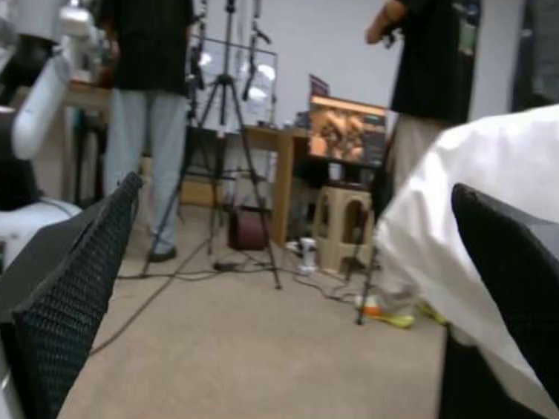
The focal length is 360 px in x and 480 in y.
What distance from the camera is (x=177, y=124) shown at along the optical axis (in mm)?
2022

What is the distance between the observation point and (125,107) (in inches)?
73.62

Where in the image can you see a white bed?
[522,179]

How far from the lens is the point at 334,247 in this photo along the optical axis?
8.287 ft

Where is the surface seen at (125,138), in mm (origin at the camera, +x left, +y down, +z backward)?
(820, -284, -1895)

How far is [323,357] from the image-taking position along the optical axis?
1.332 meters

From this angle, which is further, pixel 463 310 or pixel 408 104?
pixel 408 104

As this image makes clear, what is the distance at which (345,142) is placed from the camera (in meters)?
2.712

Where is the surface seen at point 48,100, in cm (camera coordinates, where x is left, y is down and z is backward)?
(97.4, -34.5, -148.8)

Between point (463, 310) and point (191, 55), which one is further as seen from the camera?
point (191, 55)

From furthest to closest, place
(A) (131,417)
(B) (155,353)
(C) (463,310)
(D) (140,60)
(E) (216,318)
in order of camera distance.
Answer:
(D) (140,60)
(E) (216,318)
(B) (155,353)
(A) (131,417)
(C) (463,310)

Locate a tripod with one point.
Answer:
(225, 80)

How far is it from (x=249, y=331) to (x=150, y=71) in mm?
1149

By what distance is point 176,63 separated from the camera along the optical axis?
1940mm

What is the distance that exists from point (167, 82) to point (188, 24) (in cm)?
29.5

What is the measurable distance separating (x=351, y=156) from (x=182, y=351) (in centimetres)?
182.3

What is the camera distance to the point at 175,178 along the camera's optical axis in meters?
2.054

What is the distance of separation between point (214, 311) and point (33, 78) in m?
1.139

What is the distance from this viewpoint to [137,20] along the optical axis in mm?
1842
